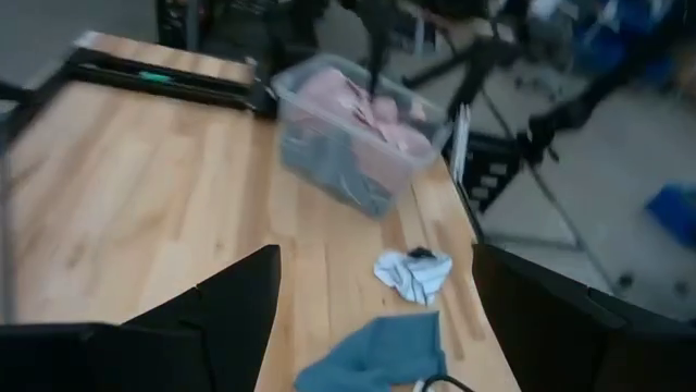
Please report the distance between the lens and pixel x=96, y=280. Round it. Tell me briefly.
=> Looking through the camera, pixel x=96, y=280 is about 39 cm away.
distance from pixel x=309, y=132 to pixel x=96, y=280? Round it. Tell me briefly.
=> Pixel x=309, y=132 and pixel x=96, y=280 are 33 cm apart.
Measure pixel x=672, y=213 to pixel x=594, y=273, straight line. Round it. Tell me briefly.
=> The 3D distance between pixel x=672, y=213 and pixel x=594, y=273 comes to 115 cm.
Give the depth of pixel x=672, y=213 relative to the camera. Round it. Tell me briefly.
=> From the viewpoint of this photo, pixel x=672, y=213 is 255 cm away.
